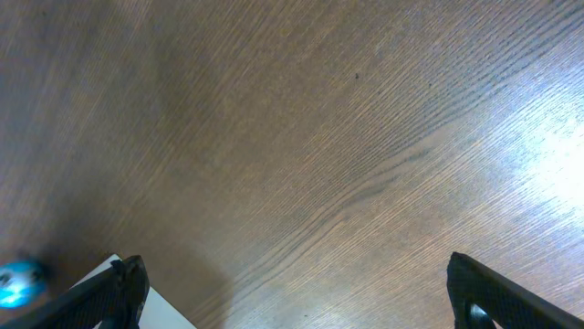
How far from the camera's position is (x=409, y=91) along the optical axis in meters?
0.249

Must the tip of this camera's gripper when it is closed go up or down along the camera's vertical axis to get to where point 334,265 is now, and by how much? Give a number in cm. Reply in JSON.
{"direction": "down", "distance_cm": 7.4}

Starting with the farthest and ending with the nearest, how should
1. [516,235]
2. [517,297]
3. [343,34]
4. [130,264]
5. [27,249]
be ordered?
[27,249] → [516,235] → [343,34] → [130,264] → [517,297]

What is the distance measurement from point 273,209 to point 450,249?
178 mm

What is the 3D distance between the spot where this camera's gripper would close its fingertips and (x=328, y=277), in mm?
249

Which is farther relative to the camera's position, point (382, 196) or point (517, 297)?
point (382, 196)

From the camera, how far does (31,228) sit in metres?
0.400

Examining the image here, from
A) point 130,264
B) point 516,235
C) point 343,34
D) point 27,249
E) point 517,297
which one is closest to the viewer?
point 517,297

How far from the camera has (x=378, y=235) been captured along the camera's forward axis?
11.61 inches

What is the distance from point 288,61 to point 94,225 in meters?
0.319

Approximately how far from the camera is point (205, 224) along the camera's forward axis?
336 millimetres

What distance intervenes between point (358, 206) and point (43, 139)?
37.2 cm

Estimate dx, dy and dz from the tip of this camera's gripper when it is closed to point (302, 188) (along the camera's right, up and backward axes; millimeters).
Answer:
(13, 10, -202)

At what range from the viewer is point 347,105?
0.263m

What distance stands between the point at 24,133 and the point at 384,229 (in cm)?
42.9

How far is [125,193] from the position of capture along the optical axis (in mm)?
347

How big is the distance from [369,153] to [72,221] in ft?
1.244

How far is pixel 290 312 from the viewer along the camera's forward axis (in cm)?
34.9

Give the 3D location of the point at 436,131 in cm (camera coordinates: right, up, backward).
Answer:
(12.7, 2.8, -25.4)

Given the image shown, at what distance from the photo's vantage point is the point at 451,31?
22.9 centimetres

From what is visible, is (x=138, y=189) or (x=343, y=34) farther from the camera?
(x=138, y=189)

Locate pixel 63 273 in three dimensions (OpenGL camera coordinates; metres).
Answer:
(-0.320, -0.156, -0.415)

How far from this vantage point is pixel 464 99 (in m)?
0.242

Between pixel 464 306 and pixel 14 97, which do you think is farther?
pixel 14 97

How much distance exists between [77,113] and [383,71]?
0.326 meters

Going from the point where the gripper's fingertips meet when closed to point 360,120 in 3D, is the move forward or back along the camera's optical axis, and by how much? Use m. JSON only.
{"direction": "forward", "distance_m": 0.170}

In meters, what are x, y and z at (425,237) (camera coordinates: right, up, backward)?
(0.132, -0.071, -0.285)
